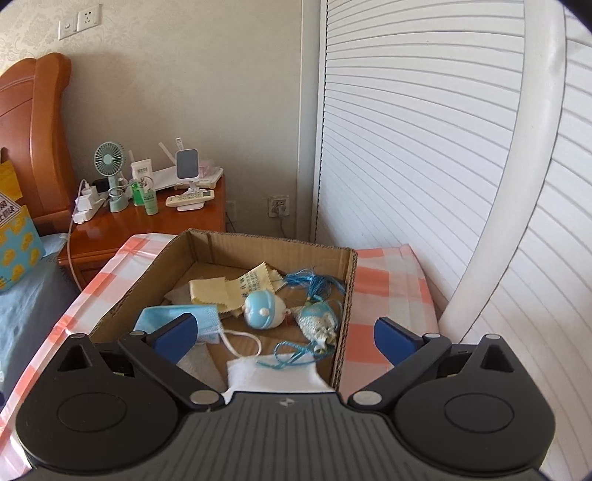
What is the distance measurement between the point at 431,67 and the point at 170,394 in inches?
18.83

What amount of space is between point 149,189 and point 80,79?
542 millimetres

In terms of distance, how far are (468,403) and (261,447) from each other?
1.85 inches

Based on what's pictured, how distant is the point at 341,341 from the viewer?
0.777 ft

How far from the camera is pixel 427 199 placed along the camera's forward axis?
1.322ft

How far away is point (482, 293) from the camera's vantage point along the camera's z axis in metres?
0.26

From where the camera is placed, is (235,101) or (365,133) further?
(235,101)

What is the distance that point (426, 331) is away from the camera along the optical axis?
1.071ft

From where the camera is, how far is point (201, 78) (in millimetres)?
728

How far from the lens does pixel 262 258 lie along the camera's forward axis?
1.301ft

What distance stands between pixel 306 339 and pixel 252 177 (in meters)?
0.79

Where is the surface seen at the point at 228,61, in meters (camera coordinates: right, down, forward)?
(-0.186, -0.619, 0.714)

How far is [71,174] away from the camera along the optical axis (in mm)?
674

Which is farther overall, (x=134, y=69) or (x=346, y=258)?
(x=134, y=69)

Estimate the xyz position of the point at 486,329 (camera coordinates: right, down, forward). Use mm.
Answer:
(239, 89, 256)

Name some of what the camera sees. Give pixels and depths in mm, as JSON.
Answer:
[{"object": "yellow cloth", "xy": [229, 289], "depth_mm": 372}, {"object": "blue round toy", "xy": [263, 308], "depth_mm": 297}, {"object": "blue tasselled sachet", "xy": [318, 322], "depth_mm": 296}]

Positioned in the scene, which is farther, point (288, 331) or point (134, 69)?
point (134, 69)

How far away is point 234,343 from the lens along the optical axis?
0.995ft
